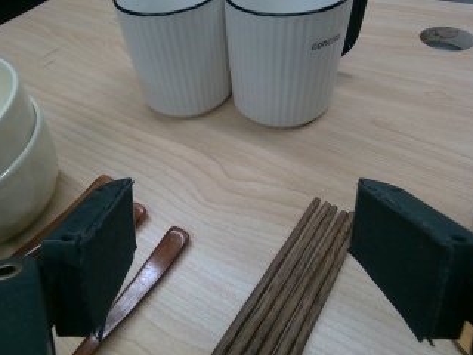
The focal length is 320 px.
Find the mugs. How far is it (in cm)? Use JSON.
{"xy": [283, 55], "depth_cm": 21.0}
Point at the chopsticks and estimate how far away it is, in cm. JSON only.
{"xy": [290, 284], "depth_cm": 18.0}
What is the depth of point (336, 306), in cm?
17.4
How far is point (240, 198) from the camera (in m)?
0.23
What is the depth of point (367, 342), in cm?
16.1
